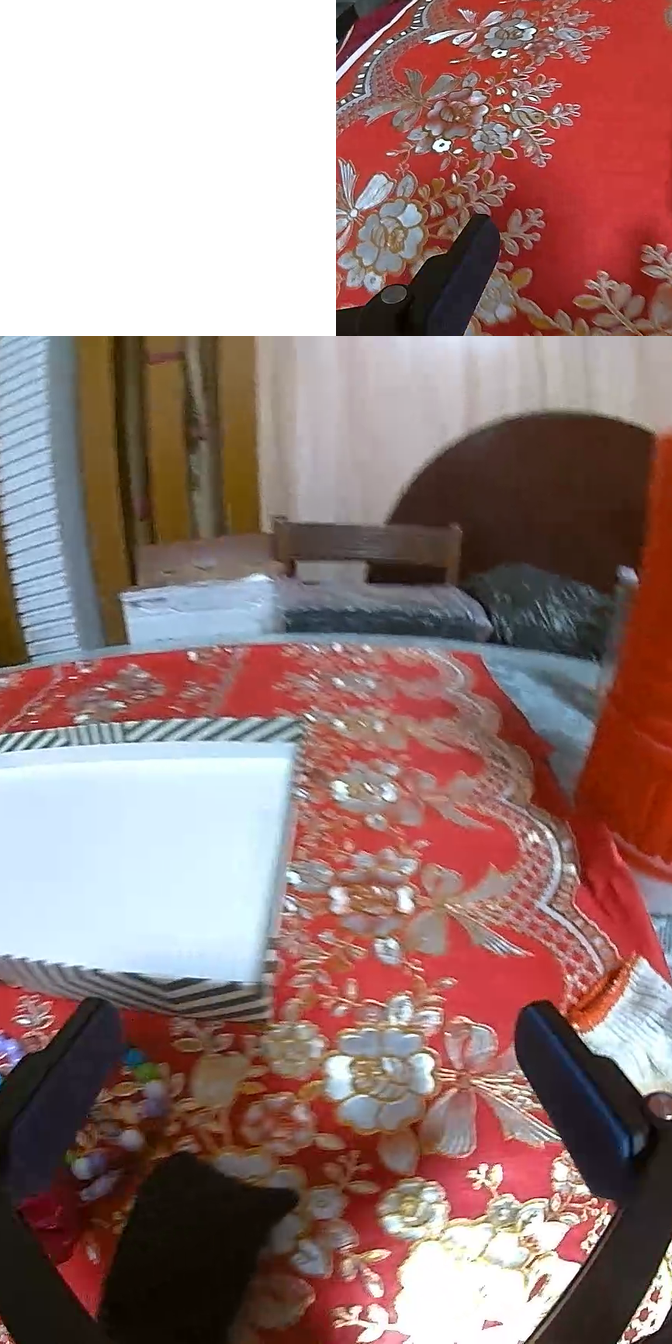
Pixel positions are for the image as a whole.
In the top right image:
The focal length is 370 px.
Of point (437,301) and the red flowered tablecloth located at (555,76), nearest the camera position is point (437,301).
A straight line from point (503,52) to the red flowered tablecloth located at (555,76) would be 6 cm long.
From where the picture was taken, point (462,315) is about 9 cm away.
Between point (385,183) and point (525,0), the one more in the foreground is point (385,183).
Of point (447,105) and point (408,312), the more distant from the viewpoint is point (447,105).
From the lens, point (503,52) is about 31 cm away.
